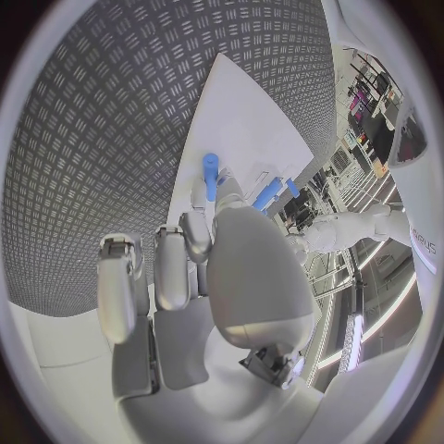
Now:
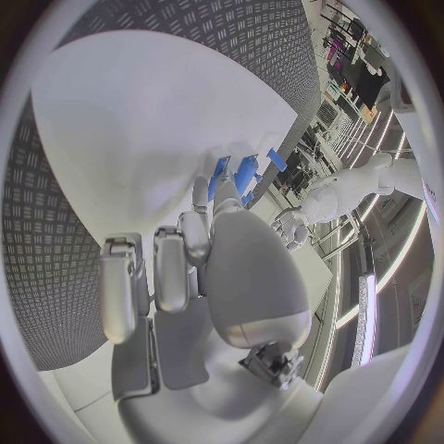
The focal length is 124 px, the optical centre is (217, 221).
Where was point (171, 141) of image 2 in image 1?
[245, 149]
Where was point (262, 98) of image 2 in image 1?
[293, 141]
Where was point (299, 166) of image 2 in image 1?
[306, 203]
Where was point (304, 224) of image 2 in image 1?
[305, 250]
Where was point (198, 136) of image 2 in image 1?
[256, 153]
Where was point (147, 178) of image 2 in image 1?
[224, 165]
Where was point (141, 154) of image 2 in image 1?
[230, 149]
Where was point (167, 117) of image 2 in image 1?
[250, 136]
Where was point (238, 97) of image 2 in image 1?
[281, 137]
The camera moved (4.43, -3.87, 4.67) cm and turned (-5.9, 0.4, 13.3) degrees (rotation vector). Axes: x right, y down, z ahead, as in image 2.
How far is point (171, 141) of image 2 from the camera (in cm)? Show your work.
In image 1: (245, 149)
Lens distortion: too large to triangulate
Depth by eye ≈ 7.5 cm
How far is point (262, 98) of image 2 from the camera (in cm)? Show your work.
In image 1: (293, 141)
Lens distortion: too large to triangulate
Depth by eye ≈ 10.7 cm
